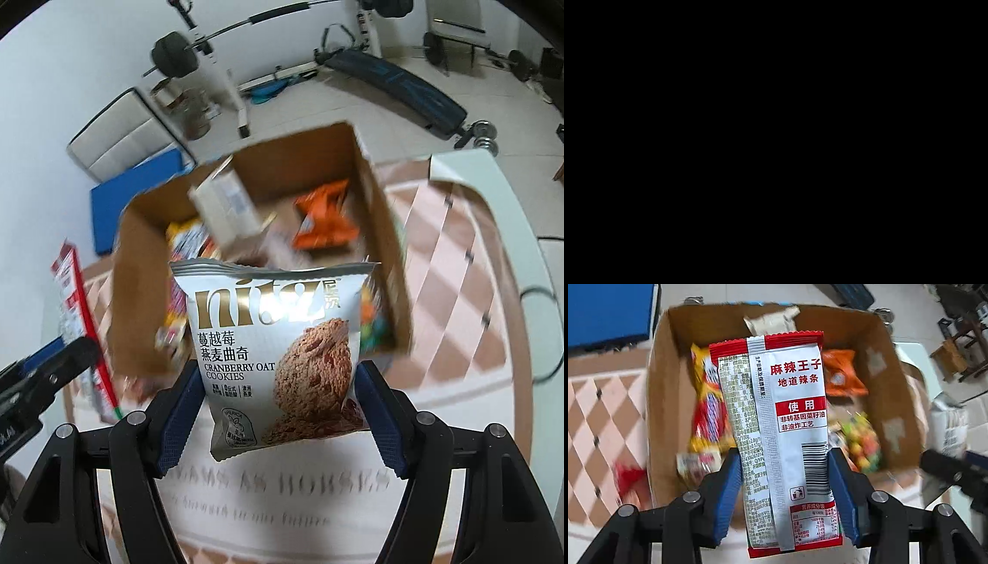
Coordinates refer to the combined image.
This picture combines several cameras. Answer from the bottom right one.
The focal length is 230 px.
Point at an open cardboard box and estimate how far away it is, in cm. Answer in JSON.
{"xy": [663, 401], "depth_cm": 26.4}
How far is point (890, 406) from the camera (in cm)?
34.0
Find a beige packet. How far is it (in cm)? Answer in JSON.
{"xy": [771, 320], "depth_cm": 29.6}
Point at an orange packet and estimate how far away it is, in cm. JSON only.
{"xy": [842, 375], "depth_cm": 34.9}
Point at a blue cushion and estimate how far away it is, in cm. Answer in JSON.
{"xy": [604, 315], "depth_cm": 58.0}
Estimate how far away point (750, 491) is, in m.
0.116
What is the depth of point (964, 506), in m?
0.371
